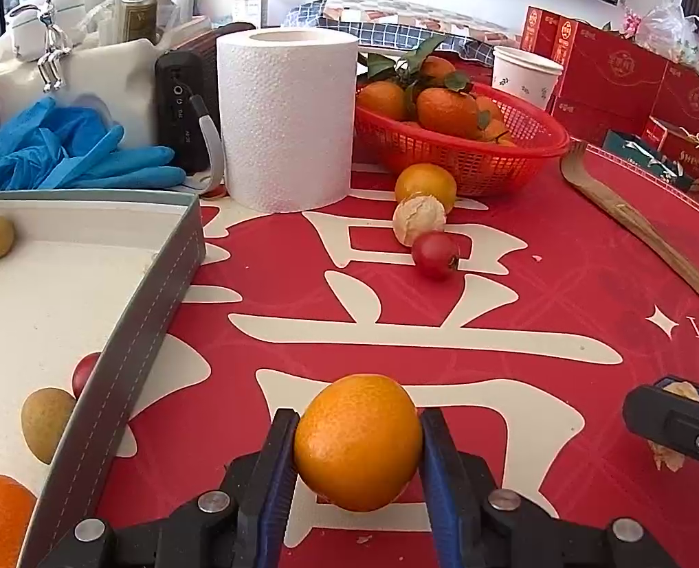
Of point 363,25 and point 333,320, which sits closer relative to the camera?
point 333,320

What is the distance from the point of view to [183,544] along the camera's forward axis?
0.202 ft

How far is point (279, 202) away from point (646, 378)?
0.726ft

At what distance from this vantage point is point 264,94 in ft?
0.644

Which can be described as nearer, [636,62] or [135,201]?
[135,201]

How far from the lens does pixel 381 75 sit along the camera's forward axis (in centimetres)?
26.2

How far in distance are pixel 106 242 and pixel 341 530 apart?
19.0cm

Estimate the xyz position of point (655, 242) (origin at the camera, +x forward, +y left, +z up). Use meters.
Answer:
(0.256, -0.229, 0.036)

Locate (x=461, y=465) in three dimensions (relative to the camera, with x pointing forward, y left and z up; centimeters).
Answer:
(8.8, -2.6, -4.1)

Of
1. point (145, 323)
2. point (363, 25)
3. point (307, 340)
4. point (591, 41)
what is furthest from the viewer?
point (363, 25)

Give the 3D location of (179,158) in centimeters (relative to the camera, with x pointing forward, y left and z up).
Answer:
(26.3, 11.5, 8.7)

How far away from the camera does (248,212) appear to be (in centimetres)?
24.2

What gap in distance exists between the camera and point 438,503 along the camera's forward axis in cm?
8.2

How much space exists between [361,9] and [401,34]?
17.6 cm

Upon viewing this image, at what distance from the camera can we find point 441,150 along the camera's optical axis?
0.231 m

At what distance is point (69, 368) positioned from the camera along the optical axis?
0.148 meters

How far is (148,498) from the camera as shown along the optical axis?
11.7cm

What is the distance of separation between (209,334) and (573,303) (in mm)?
183

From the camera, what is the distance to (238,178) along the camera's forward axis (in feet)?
0.773

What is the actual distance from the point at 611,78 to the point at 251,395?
59.64 inches

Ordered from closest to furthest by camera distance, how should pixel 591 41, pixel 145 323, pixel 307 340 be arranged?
pixel 145 323, pixel 307 340, pixel 591 41

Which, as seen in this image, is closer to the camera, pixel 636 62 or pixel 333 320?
pixel 333 320

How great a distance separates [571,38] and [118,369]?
4.841ft
